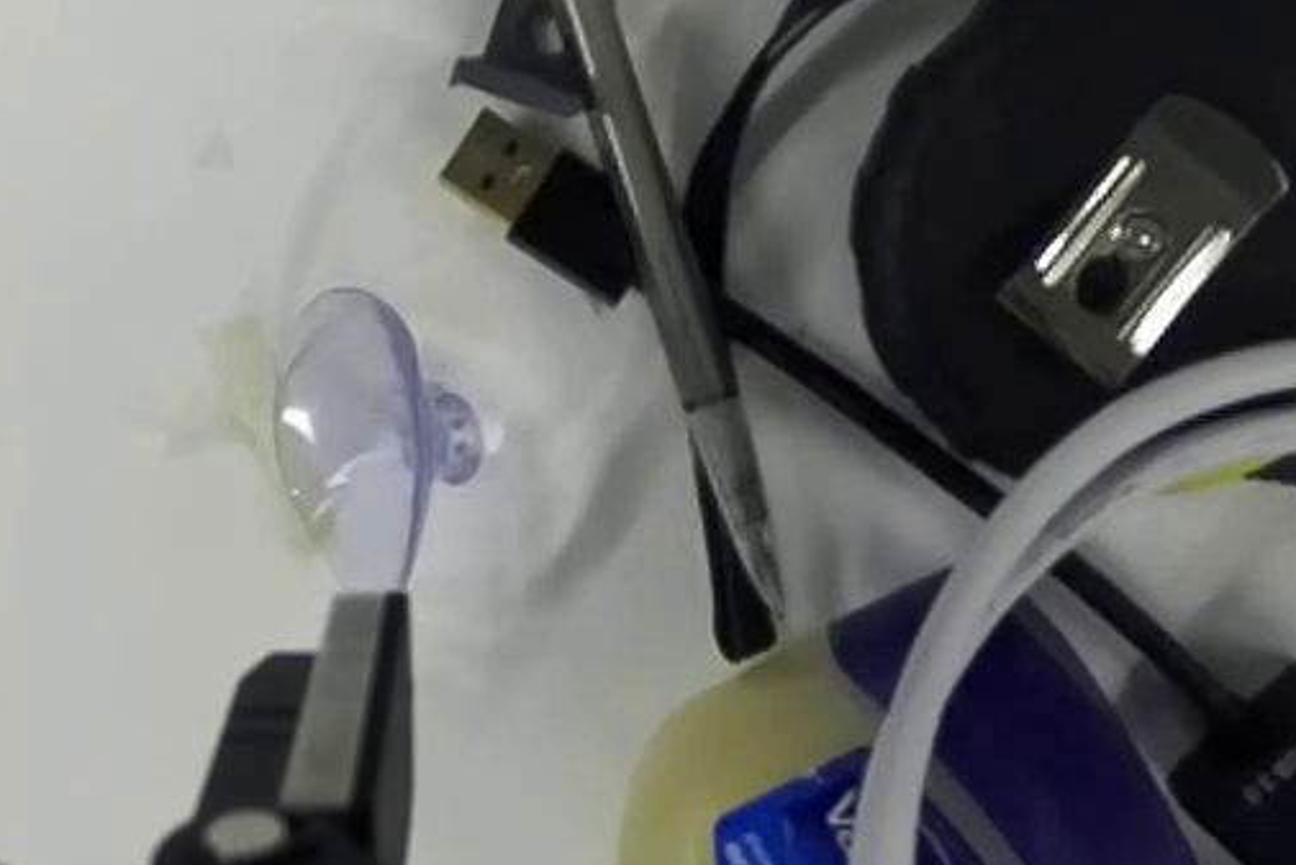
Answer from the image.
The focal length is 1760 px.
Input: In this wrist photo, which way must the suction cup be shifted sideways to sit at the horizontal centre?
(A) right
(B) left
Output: A
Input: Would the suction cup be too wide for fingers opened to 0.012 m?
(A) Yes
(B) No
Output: A
